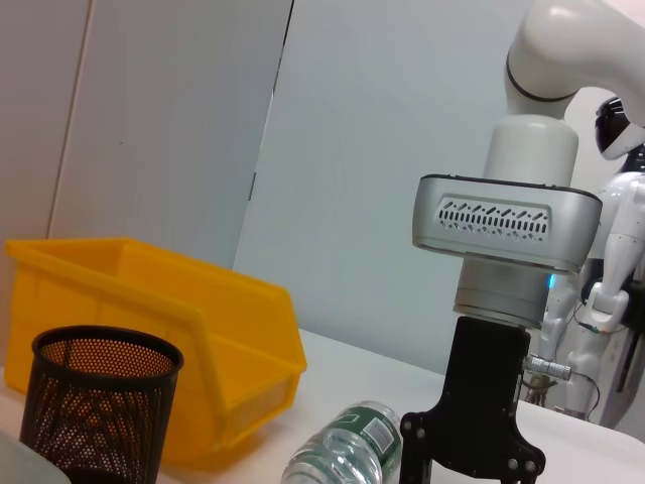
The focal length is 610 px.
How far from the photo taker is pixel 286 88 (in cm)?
90.4

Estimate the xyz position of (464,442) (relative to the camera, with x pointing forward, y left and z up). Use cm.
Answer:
(35.8, -8.6, -11.5)

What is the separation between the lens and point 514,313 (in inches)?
13.94

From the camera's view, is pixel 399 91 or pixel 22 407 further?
pixel 399 91

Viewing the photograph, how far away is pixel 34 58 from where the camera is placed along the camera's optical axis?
485mm

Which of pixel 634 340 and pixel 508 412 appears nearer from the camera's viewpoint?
pixel 508 412

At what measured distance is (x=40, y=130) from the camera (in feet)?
1.675

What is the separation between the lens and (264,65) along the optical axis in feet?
2.827

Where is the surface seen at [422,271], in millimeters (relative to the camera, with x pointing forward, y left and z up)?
(864, -151, -39)

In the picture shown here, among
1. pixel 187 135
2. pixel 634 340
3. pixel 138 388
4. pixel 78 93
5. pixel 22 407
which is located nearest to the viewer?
pixel 138 388

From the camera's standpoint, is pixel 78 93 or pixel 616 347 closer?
pixel 78 93

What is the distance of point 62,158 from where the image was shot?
0.543 meters

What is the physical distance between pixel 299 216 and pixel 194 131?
23.4 centimetres

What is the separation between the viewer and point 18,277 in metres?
0.484

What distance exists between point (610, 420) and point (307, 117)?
1.535 meters

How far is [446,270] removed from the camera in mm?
855

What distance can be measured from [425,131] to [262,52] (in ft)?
0.818

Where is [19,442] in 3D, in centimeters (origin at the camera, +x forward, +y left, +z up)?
(32.1, 15.3, -10.3)

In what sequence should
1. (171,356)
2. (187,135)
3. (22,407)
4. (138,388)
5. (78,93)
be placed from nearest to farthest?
(138,388), (171,356), (22,407), (78,93), (187,135)

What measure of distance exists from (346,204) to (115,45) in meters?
0.413

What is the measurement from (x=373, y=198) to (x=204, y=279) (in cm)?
37.8

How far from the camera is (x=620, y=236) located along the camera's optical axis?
1.794m
